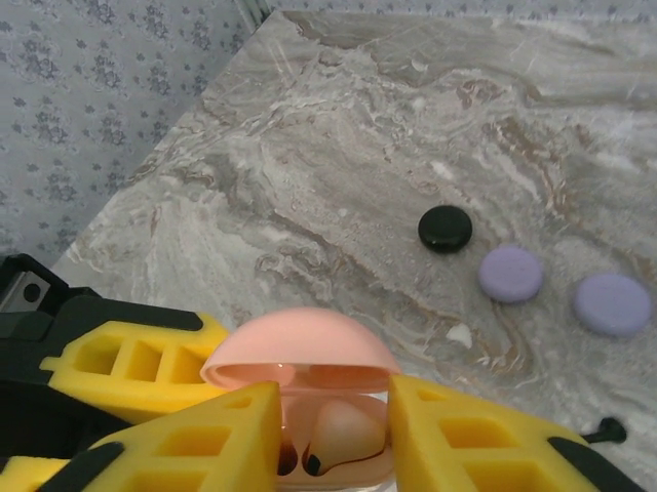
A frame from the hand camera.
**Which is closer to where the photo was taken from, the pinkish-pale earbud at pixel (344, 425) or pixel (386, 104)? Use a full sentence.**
In this photo, of the pinkish-pale earbud at pixel (344, 425) and pixel (386, 104), the one closer to the camera is the pinkish-pale earbud at pixel (344, 425).

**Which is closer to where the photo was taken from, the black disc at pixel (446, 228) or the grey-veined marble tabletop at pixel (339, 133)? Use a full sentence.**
In this photo, of the black disc at pixel (446, 228) and the grey-veined marble tabletop at pixel (339, 133), the one closer to the camera is the black disc.

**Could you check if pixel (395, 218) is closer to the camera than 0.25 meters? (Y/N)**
N

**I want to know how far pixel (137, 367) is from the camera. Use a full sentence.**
The depth of pixel (137, 367) is 10.5 centimeters.

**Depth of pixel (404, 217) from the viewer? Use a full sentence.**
From the lens, pixel (404, 217) is about 41.0 centimeters away.

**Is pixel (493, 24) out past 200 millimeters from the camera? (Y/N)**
Y

